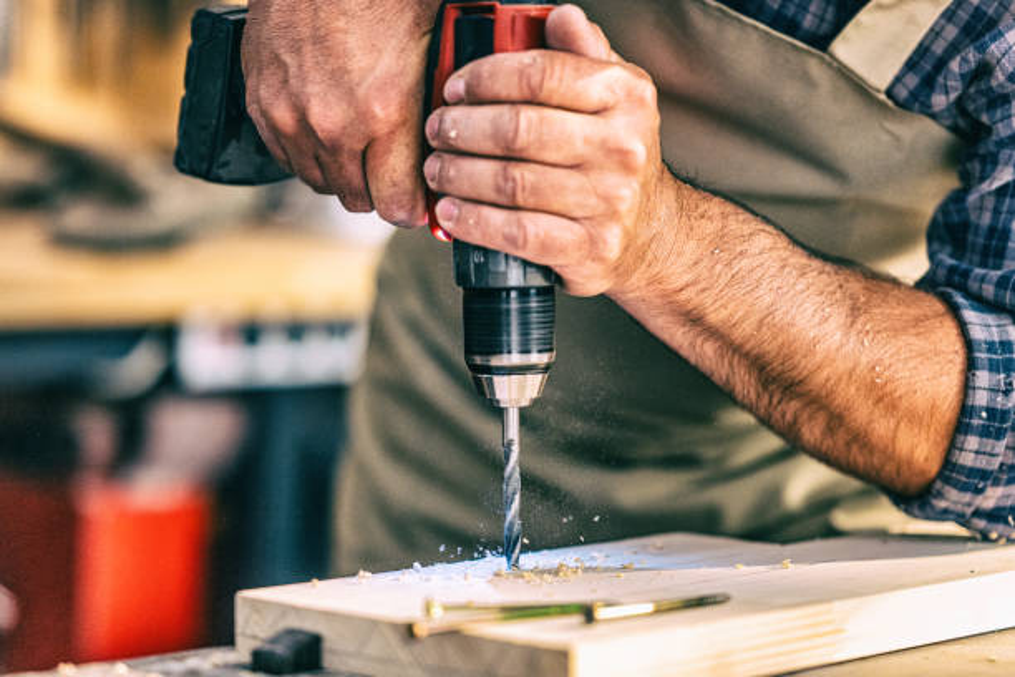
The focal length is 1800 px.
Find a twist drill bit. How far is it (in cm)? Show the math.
Pixel: (511, 488)
Edges: (511, 407), (513, 568)
Size in pixels = √((513 - 511)² + (568 - 407)²) = 161 px
Real size ≈ 8.0 cm
Distance = focal length × real size / size in pixels = 1800 × 8.0 / 161 = 89.4 cm
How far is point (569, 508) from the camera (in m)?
1.122
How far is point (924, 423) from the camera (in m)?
0.991
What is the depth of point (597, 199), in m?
0.872
